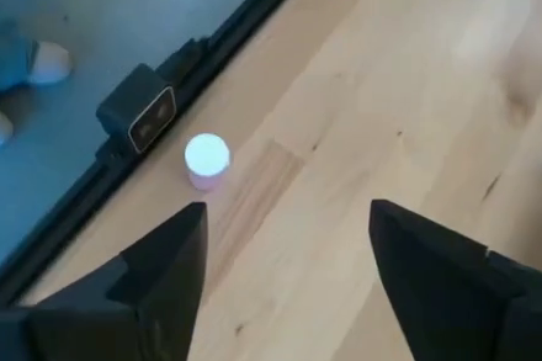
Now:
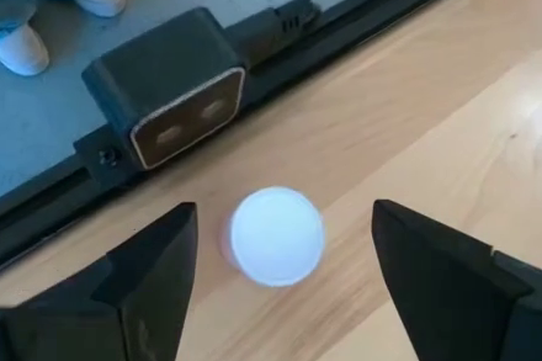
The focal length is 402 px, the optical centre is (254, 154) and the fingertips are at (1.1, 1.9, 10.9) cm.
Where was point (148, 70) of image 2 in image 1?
[126, 102]
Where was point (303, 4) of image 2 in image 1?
[191, 44]
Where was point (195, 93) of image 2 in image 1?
[152, 105]
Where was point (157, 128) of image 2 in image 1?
[139, 128]
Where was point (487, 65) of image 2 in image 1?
[313, 40]
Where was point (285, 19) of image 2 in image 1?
[186, 54]
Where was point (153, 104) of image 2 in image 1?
[134, 115]
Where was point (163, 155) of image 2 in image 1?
[146, 143]
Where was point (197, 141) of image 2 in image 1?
[160, 131]
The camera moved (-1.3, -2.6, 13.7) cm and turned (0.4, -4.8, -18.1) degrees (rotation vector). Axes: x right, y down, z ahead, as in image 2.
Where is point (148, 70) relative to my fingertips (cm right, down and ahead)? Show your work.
Same point in image 1: (126, 102)
Lens distortion: small
Corrected for the turn = (126, 102) rotated by (-0.4, 4.8, 18.1) degrees = (183, 75)
Disparity in x = 183 - 148 = 35 px
Pixels from centre = 183 - 254 = -71 px
Depth = (focal length × move right - pixels from centre × move ahead) / disparity = (402 × (-1.3) - (-71) × 13.7) / 35 = (-522.6 - (-972.7)) / 35 = 450.1 / 35 = 12.9 cm
Right of the camera = (x - centre x) × depth / focal length = (148 - 254) × 12.9 / 402 = -3.4 cm
Down from the camera = (y - centre y) × depth / focal length = (70 - 154) × 12.9 / 402 = -2.7 cm
From the fingertips = (right, down, depth) - fingertips = (-3.4, -2.7, 12.9) - (1.1, 1.9, 10.9) = (-4.5, -4.6, 2.0) cm
Between the fingers? no
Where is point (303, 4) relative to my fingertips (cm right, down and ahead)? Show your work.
Same point in image 1: (191, 44)
Lens distortion: small
Corrected for the turn = (191, 44) rotated by (-0.4, 4.8, 18.1) degrees = (261, 39)
Disparity in x = 261 - 303 = -42 px
Pixels from centre = 261 - 254 = 7 px
Depth = (focal length × move right - pixels from centre × move ahead) / disparity = (402 × (-1.3) - 7 × 13.7) / (-42) = (-522.6 - 95.9) / (-42) = -618.5 / (-42) = 14.7 cm
Right of the camera = (x - centre x) × depth / focal length = (303 - 254) × 14.7 / 402 = 1.8 cm
Down from the camera = (y - centre y) × depth / focal length = (4 - 154) × 14.7 / 402 = -5.5 cm
From the fingertips = (right, down, depth) - fingertips = (1.8, -5.5, 14.7) - (1.1, 1.9, 10.9) = (0.7, -7.4, 3.8) cm
Between the fingers? no
